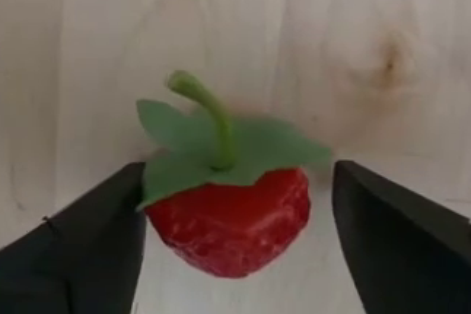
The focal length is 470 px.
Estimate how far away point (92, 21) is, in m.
0.101
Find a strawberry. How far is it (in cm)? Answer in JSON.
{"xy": [225, 205], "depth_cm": 8.8}
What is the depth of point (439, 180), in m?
0.112
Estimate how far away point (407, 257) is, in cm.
7.4
